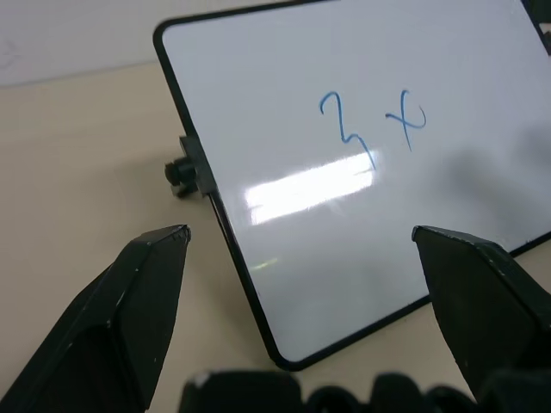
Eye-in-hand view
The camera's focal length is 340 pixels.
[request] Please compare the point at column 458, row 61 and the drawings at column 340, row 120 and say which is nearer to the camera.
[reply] drawings at column 340, row 120
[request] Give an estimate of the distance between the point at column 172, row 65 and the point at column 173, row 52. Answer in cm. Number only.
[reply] 0.9
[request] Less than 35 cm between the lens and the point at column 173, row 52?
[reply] yep
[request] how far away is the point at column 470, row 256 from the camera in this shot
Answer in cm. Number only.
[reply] 7.7
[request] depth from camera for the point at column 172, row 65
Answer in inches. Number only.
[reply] 7.1
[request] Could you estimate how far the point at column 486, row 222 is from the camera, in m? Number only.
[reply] 0.213
